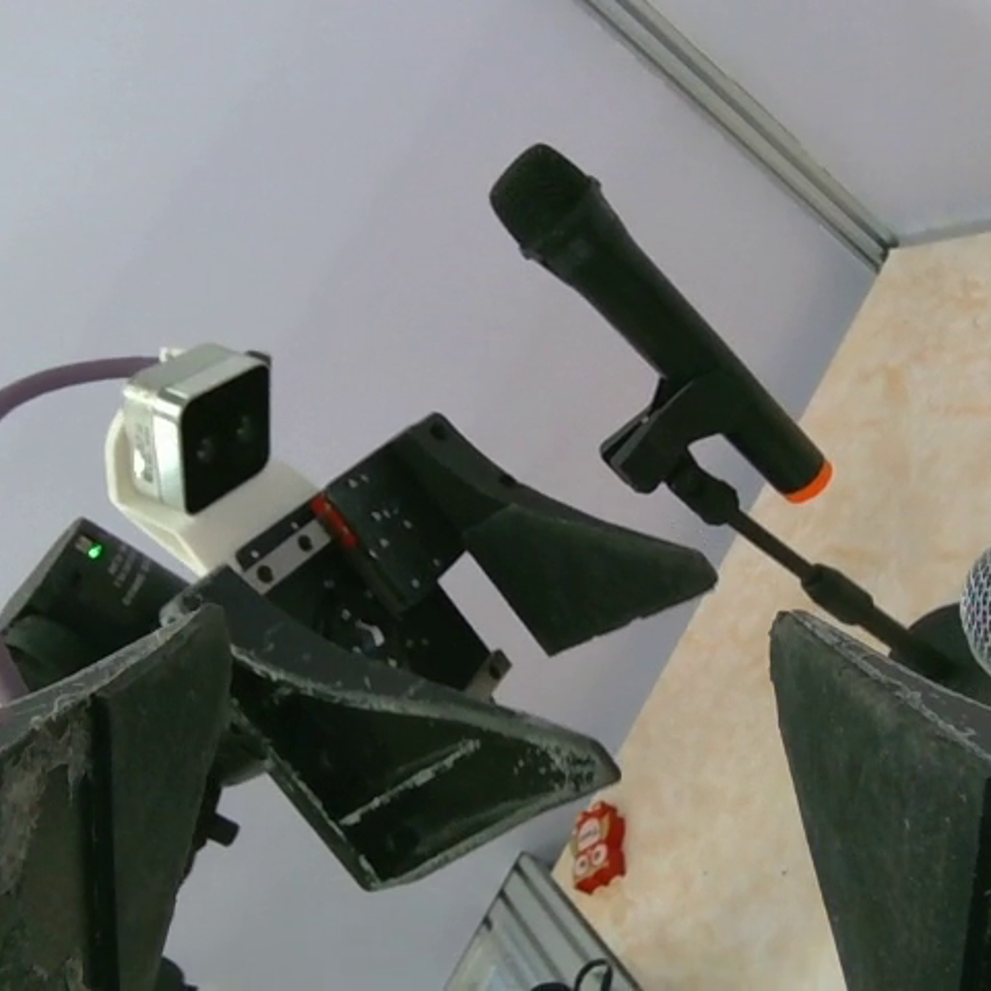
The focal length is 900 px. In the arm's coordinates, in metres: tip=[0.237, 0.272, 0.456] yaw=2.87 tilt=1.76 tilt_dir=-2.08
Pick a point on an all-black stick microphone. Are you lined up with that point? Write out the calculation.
All-black stick microphone: at (661, 323)
Where the gripper would land if it went straight down: right of the image
Offset right in the image ≈ -0.004 m
Offset up in the image ≈ 0.311 m
Image right, in the arm's axes = (cos(yaw), sin(yaw)) = (cos(2.87), sin(2.87)) = (-0.963, 0.268)
Image up, in the arm's axes = (-sin(yaw), cos(yaw)) = (-0.268, -0.963)
Move = offset right * image right + offset up * image up = -0.004 * (-0.963, 0.268) + 0.311 * (-0.268, -0.963) = (-0.079, -0.301) m
Target = tip + move = (0.237, 0.272) + (-0.079, -0.301) = (0.158, -0.029) m
Distance to move = sqrt((-0.079)^2 + (-0.301)^2) = 0.311 m
Lined up (within 0.02 m)? 0.311 >= 0.02, so no
